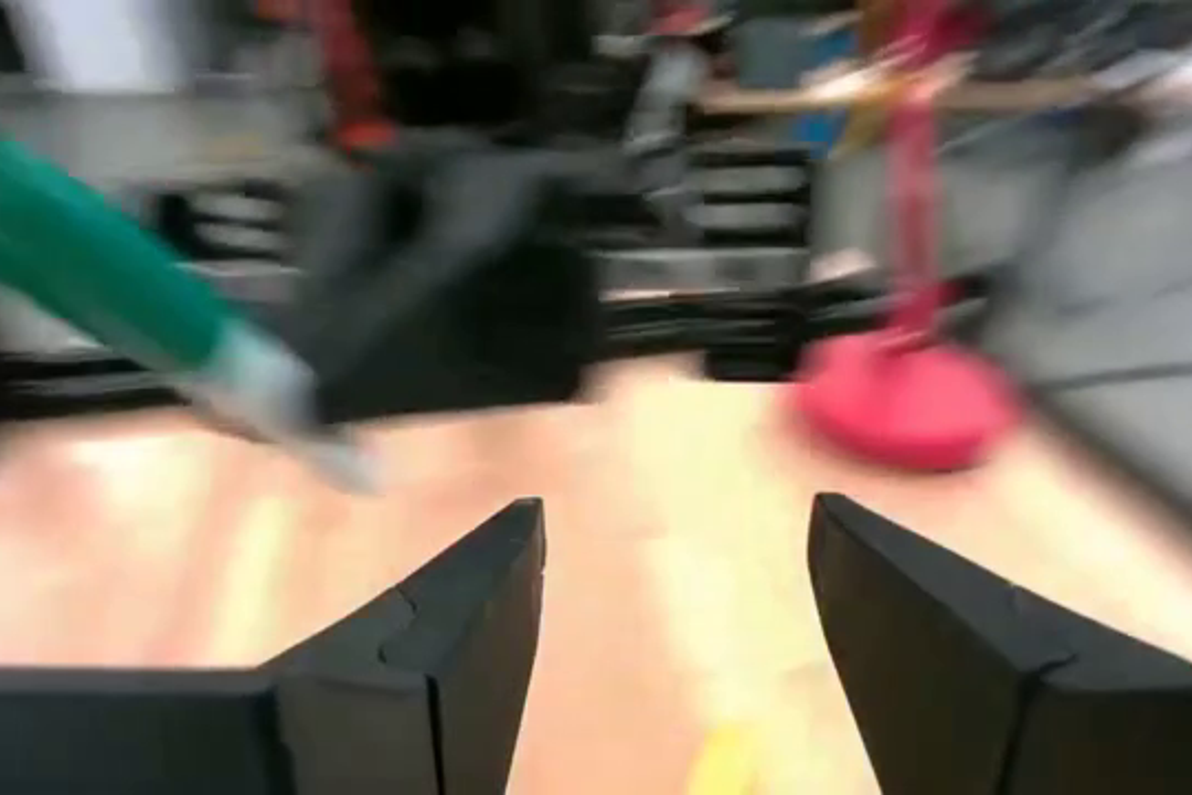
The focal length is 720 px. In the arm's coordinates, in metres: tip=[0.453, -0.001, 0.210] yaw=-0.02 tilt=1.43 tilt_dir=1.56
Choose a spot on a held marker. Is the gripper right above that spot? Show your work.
Held marker: pixel (82, 252)
Spot straight below the gripper: below the image
Gap right in the image ≈ -0.067 m
Gap up in the image ≈ -0.009 m, after correcting for the viewing angle (in raw pixels, the point is above the landing spot)
Image right, in the arm's axes = (cos(yaw), sin(yaw)) = (cos(-0.02), sin(-0.02)) = (1.000, -0.020)
Image up, in the arm's axes = (-sin(yaw), cos(yaw)) = (0.020, 1.000)
Move = gap right * image right + gap up * image up = -0.067 * (1.000, -0.020) + (-0.009) * (0.020, 1.000) = (-0.067, -0.008) m
Goal = tip + move = (0.453, -0.001) + (-0.067, -0.008) = (0.386, -0.009) m
Distance to move = sqrt((-0.067)^2 + (-0.008)^2) = 0.067 m
Lined up (within 0.02 m)? 0.067 >= 0.02, so no
